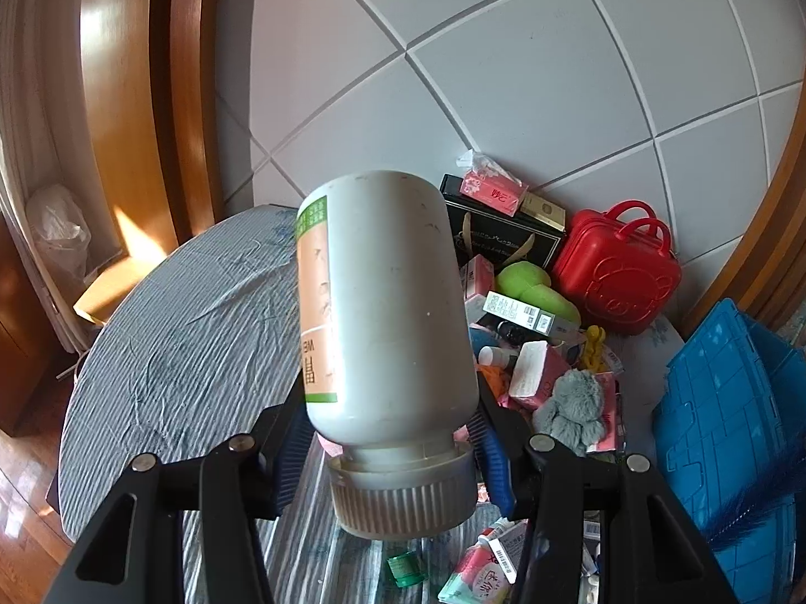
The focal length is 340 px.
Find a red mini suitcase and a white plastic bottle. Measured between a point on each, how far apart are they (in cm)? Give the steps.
Red mini suitcase: at (617, 270), depth: about 57.5 cm
White plastic bottle: at (384, 304), depth: about 8.5 cm
Offset across the image: about 46.3 cm
Depth offset = 57.5 - 8.5 = 49.0 cm
Total distance = sqrt(offset across the image^2 + depth offset^2) = sqrt(46.3^2 + 49.0^2) = 67.4 cm
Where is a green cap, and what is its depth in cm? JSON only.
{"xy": [406, 570], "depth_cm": 30.7}
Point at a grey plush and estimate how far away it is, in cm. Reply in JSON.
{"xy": [576, 409], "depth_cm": 37.6}
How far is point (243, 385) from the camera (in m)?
0.492
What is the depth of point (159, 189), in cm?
71.0
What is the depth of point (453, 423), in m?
0.082
